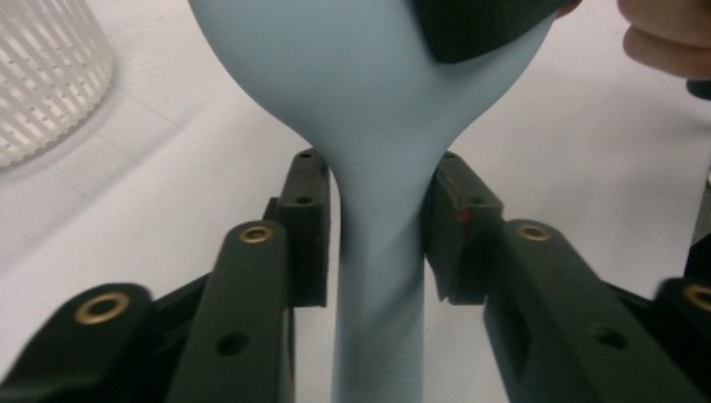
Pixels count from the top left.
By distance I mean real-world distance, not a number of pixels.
Say how far the spot at pixel (461, 296) is from the spot at pixel (408, 133).
Answer:
1.4 inches.
Report the depth value at the spot at pixel (461, 296).
Answer:
3.1 inches.
Find the depth of the spot at pixel (408, 133).
Answer:
3.0 inches.
Is the spot at pixel (158, 239) more in the foreground than the spot at pixel (458, 180)?
Answer:
No.
